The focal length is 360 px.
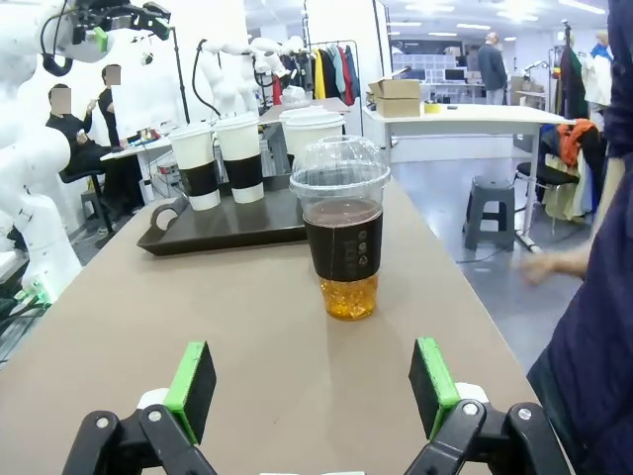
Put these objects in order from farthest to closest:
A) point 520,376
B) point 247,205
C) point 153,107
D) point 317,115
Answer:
1. point 153,107
2. point 247,205
3. point 317,115
4. point 520,376

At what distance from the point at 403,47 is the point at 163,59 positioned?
12.985 ft

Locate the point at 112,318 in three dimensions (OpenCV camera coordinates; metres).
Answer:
(-0.265, 0.092, 0.405)

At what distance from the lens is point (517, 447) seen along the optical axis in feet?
0.25

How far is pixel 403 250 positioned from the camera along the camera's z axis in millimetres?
480

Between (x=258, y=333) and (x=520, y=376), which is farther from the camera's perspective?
(x=258, y=333)

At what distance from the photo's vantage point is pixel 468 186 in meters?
3.21

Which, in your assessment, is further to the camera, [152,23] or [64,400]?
[152,23]

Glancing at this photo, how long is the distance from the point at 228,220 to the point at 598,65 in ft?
12.95

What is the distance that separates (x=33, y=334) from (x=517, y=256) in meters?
2.33

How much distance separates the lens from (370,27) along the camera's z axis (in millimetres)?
4270

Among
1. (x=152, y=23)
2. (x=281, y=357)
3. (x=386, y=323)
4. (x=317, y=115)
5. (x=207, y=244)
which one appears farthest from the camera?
(x=317, y=115)

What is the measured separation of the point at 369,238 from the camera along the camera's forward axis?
31.7cm

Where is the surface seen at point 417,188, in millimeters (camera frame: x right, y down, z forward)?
(953, -551, 3278)

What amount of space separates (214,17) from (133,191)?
2.15 m

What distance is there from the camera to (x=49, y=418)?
0.834ft

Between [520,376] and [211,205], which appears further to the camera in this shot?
[211,205]

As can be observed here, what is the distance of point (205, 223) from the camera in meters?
0.64

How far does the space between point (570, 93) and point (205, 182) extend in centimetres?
402.7

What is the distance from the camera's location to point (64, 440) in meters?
0.23

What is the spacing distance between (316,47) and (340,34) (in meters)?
0.89

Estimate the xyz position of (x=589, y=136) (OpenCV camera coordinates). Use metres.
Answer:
(1.898, -0.769, 1.892)

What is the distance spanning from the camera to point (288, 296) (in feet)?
1.36
